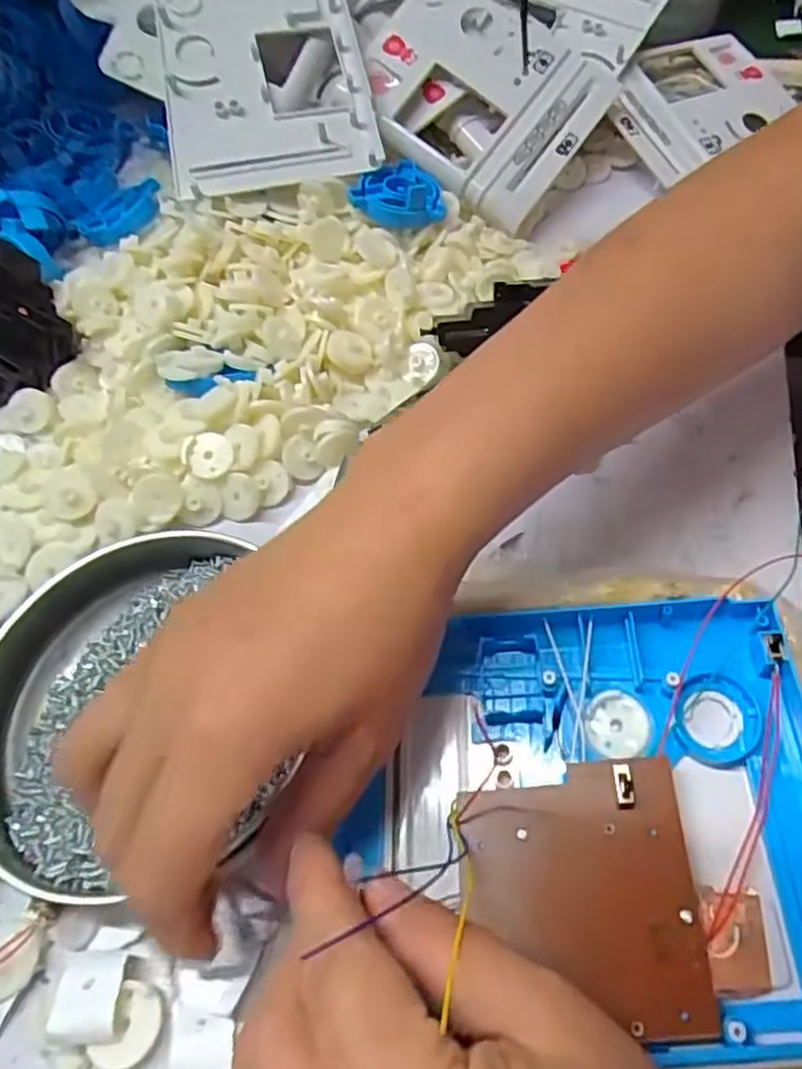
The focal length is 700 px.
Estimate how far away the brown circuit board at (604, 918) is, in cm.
21.7
